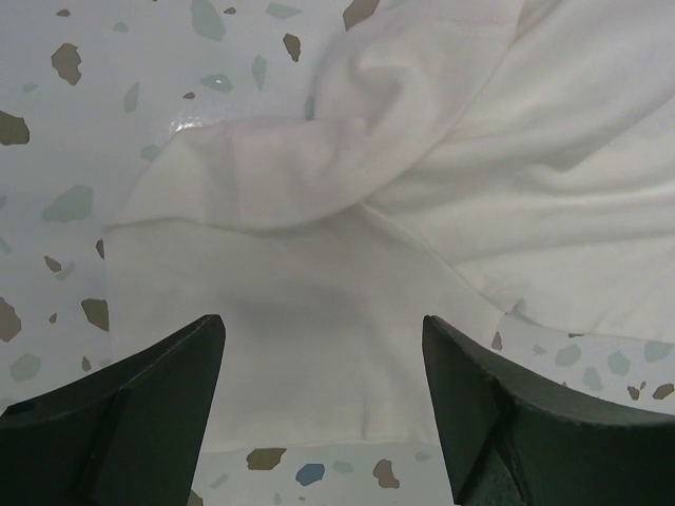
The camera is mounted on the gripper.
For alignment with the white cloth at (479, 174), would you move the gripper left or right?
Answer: The answer is right.
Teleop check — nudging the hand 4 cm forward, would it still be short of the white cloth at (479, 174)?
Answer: yes
